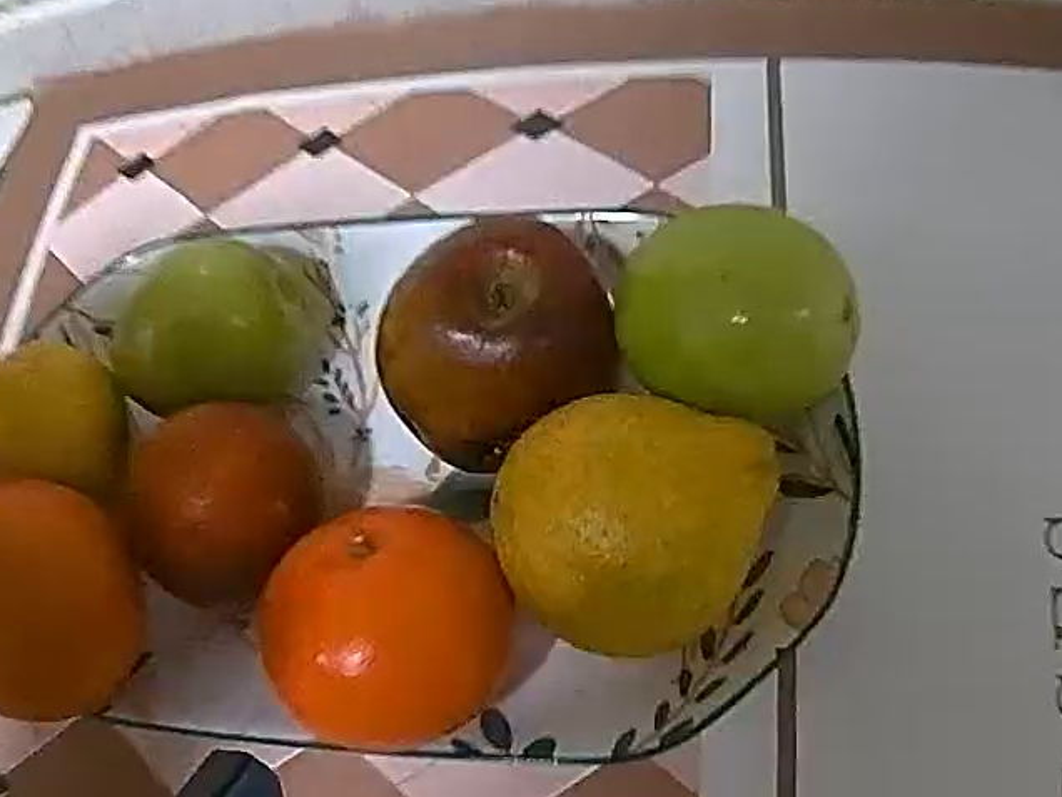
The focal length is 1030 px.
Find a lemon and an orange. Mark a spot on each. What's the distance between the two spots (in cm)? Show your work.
Lemon: pixel (630, 507), depth ≈ 21.8 cm
Orange: pixel (389, 612), depth ≈ 21.8 cm
Gap in the image plane ≈ 5.8 cm
Depth gap = 21.8 - 21.8 = 0.0 cm
Straight-line distance = √(gap in the image plane² + depth gap²) = √(5.8² + 0.0²) = 5.8 cm
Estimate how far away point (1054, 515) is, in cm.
27.7
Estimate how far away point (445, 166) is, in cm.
34.1
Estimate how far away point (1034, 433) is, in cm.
28.8
